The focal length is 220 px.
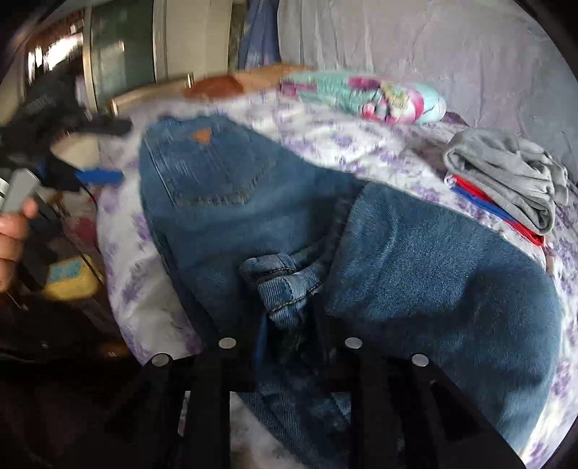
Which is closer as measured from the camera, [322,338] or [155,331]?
[322,338]

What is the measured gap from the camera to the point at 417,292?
0.112 meters

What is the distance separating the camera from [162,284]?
0.491ft

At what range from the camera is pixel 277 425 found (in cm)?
8.1

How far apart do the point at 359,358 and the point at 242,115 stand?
52.5cm

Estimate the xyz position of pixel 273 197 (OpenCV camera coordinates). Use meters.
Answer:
(-0.015, -0.041, 0.187)

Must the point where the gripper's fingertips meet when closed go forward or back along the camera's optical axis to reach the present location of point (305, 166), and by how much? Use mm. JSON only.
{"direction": "forward", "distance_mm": 85}

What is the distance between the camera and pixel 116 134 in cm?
11.0

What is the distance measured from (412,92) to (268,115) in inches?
16.07

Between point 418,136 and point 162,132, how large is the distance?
1.745 feet

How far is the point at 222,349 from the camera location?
0.072 metres

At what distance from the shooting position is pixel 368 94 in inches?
17.20

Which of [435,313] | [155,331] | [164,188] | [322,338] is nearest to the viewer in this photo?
[322,338]

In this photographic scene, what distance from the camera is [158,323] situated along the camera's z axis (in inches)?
5.10

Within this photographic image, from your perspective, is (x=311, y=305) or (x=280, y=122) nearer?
(x=311, y=305)

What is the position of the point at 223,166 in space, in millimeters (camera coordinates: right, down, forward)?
(-63, -73, 193)

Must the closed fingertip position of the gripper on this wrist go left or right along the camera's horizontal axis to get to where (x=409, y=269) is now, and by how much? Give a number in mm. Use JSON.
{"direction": "right", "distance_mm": 69}

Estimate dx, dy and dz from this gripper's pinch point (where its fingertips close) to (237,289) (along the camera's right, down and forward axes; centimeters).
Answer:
(-3.3, -1.0, 0.0)

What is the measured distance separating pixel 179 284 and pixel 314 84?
679 millimetres

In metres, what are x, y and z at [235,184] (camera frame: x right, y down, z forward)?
(-0.049, -0.054, 0.186)

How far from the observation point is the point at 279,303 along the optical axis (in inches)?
4.17

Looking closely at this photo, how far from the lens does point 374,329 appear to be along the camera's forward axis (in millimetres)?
111

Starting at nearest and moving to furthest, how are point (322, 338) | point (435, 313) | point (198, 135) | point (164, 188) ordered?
point (322, 338), point (435, 313), point (164, 188), point (198, 135)

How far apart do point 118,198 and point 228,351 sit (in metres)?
0.261

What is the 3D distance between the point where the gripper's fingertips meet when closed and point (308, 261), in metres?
0.032

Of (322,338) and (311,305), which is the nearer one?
(322,338)

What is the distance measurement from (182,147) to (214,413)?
227 millimetres
